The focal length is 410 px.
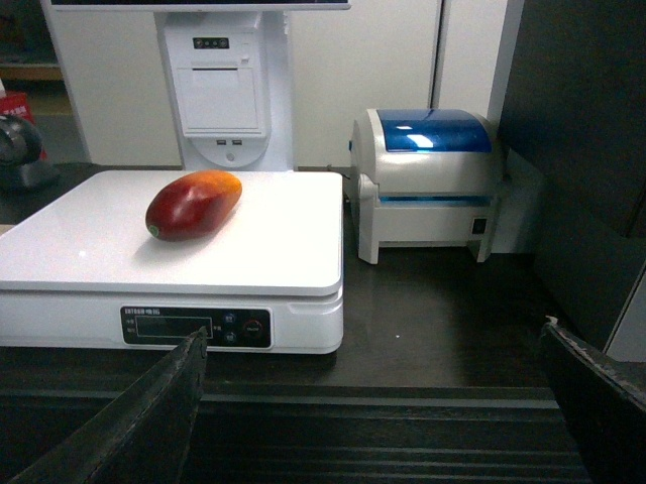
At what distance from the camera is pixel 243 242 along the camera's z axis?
0.404 metres

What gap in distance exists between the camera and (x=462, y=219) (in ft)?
1.649

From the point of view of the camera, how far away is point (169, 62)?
558 millimetres

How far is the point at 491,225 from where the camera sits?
0.509 m

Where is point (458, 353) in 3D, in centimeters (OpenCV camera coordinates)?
(12.5, 10.0, 39.6)

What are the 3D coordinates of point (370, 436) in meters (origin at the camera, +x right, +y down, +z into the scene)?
(0.039, 0.178, 0.391)

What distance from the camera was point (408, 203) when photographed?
0.493 meters

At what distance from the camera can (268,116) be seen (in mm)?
602

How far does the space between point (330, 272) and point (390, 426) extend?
160mm

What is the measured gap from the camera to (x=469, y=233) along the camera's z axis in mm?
514

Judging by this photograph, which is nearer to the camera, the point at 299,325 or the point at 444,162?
the point at 299,325

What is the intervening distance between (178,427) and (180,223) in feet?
1.017

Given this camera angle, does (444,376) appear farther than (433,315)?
No

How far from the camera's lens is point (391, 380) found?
0.367 meters

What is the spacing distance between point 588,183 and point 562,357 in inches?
10.61

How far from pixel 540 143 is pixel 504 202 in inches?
5.19

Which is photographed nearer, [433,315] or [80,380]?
[80,380]

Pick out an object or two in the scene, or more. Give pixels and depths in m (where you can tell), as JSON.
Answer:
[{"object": "white-and-blue machine", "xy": [430, 183], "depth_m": 0.481}, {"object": "mango", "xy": [193, 205], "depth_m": 0.378}, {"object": "scale", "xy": [262, 252]}]
